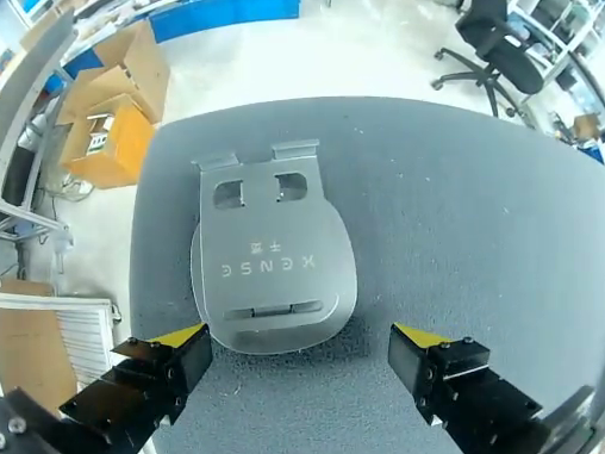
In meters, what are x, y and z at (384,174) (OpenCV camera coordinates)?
(0.049, -0.032, 0.144)

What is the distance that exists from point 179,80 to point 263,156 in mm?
1487

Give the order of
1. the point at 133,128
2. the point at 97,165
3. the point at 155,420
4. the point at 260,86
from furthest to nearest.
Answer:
the point at 260,86, the point at 133,128, the point at 97,165, the point at 155,420

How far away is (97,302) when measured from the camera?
718mm

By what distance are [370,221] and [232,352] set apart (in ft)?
0.339

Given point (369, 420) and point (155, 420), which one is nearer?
point (155, 420)

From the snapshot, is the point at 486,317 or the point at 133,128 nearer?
the point at 486,317

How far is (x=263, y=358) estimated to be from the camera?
11.6cm

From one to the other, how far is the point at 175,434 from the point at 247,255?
127mm

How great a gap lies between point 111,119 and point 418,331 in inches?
51.37

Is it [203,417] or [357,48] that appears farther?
[357,48]

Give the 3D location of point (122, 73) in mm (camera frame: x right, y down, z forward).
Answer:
(-731, -649, 679)

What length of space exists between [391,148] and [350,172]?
0.113 feet

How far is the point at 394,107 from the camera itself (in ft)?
0.522

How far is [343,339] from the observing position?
4.68 inches

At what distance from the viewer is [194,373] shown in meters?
0.085

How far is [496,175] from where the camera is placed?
0.483ft

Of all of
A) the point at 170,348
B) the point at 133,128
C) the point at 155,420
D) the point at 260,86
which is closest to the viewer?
the point at 155,420

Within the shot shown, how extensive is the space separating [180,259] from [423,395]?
0.135 meters

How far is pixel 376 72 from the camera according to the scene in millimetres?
1161

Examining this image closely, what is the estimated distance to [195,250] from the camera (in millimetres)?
128

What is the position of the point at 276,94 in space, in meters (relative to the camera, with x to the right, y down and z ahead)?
(-0.123, -0.653, 1.108)

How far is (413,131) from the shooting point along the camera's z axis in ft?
0.504
